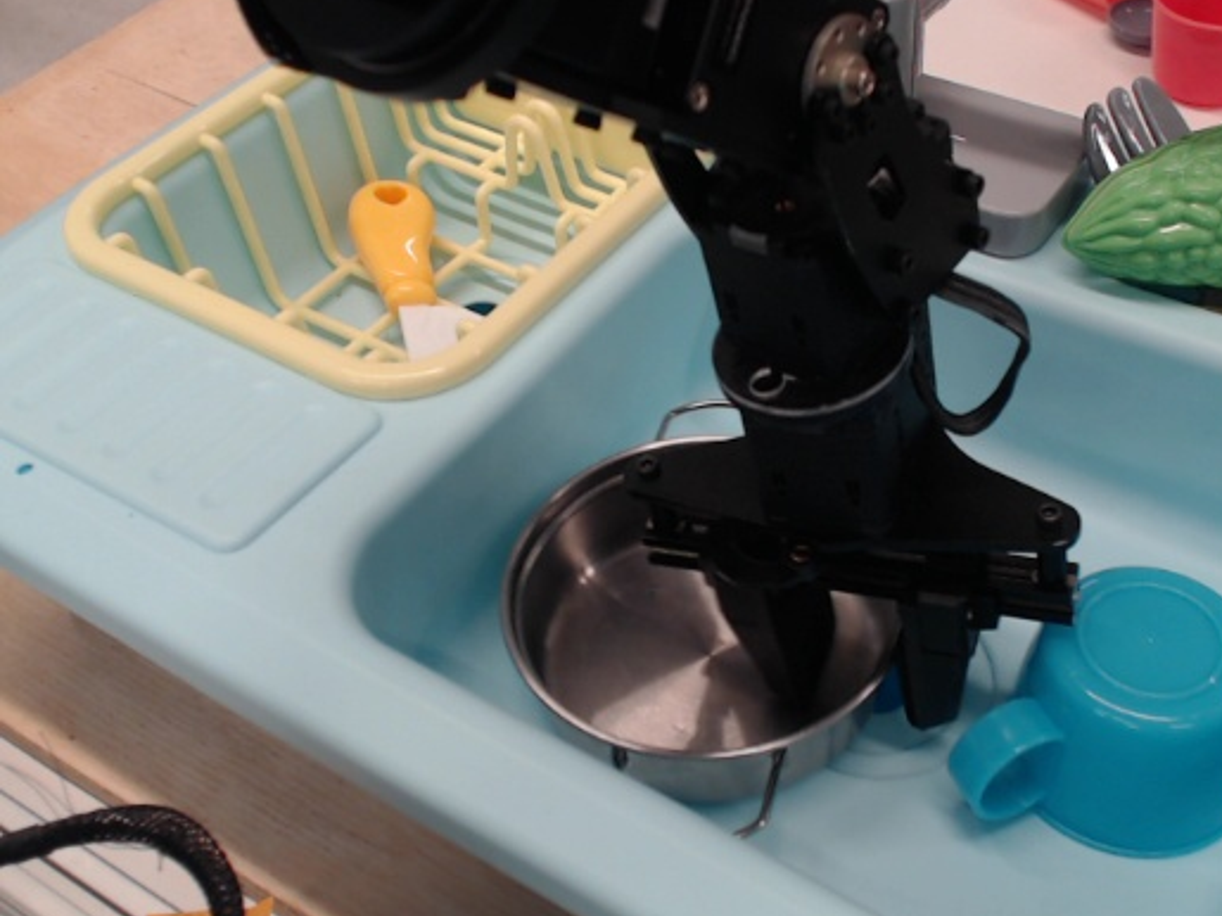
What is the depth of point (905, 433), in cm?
30.6
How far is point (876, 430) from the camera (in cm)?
28.4
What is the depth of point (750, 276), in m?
0.264
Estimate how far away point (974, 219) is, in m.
0.276
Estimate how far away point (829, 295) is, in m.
0.258
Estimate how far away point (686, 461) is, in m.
0.332
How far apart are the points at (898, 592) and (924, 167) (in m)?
0.109
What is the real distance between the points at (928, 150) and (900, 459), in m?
0.074
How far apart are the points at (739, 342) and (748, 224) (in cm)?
3.0
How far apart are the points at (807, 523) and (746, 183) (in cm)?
7.8
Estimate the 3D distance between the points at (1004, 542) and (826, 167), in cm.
10.1
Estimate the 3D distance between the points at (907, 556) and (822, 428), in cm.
5.2
